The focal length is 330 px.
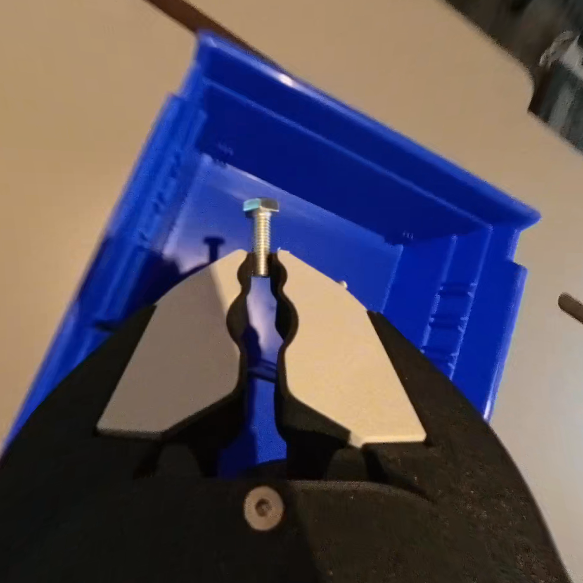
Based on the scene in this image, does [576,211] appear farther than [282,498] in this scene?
Yes

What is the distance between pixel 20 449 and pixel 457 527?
7.2cm

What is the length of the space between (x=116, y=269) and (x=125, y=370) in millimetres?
89

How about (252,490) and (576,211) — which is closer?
(252,490)

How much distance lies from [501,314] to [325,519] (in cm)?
19.4

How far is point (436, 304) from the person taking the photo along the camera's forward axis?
0.245 meters

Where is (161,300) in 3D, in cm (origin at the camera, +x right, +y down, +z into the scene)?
(-3.8, 0.2, 9.2)

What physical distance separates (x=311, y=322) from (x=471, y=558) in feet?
0.172

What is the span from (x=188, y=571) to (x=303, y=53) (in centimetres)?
32.6

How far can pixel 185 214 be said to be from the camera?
0.234m

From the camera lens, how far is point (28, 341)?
0.203m

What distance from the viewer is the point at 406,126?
302 mm

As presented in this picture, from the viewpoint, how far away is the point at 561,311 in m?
0.397

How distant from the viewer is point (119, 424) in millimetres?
62

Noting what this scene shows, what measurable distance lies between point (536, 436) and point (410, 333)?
236 millimetres

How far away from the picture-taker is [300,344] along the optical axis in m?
0.082

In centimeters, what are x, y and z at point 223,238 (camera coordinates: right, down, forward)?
(-5.3, -4.2, 24.4)

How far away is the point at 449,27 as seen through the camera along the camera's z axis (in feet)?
1.046

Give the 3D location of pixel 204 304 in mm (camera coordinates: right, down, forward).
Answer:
(-25, 3, 92)

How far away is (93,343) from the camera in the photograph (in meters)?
0.148

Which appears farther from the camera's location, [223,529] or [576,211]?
[576,211]
